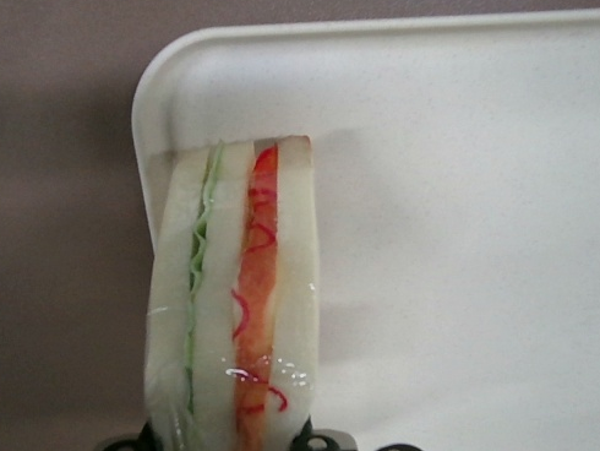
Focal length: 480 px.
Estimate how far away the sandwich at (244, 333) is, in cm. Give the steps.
Physical size: about 4.3 cm
Opposite edges: (147, 333), (317, 333)
Size in the image = 317 - 147 = 170 px
Distance from the camera = focal length * physical size / size in the image = 480 * 4.3 / 170 = 12.1 cm
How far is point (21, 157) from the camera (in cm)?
18.6
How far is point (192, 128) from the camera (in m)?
0.179
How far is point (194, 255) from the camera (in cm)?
13.0
